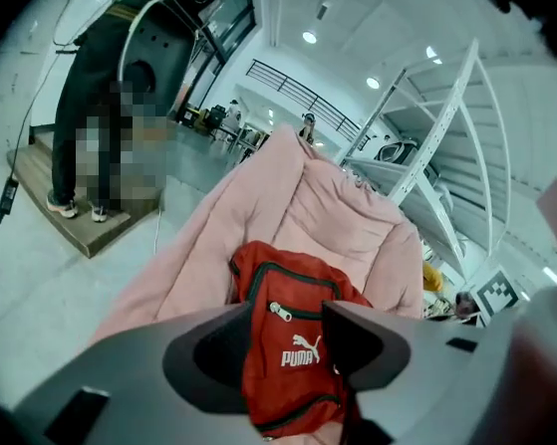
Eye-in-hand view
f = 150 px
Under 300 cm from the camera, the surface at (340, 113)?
no
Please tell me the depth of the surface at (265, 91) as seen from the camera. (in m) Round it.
4.34
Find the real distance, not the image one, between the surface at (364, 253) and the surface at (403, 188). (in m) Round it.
0.27
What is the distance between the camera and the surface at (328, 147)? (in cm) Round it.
515
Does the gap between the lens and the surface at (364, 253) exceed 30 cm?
yes
